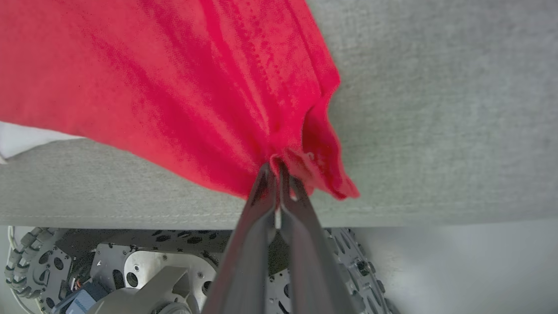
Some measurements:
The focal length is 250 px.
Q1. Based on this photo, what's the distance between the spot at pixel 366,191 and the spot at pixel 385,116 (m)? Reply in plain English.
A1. A string stretched from the spot at pixel 366,191 to the spot at pixel 385,116 would measure 0.035 m.

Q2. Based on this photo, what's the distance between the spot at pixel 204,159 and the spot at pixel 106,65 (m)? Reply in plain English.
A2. A string stretched from the spot at pixel 204,159 to the spot at pixel 106,65 would measure 0.068 m.

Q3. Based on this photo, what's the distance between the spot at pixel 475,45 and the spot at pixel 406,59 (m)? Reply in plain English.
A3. A string stretched from the spot at pixel 475,45 to the spot at pixel 406,59 would measure 0.023 m.

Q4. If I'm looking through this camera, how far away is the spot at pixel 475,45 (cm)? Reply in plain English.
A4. From the viewpoint of this photo, the spot at pixel 475,45 is 8.1 cm away.

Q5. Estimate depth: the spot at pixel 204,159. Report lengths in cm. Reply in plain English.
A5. The spot at pixel 204,159 has a depth from the camera of 12.3 cm.

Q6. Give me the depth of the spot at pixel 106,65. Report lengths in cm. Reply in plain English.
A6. Measured from the camera, the spot at pixel 106,65 is 11.8 cm away.

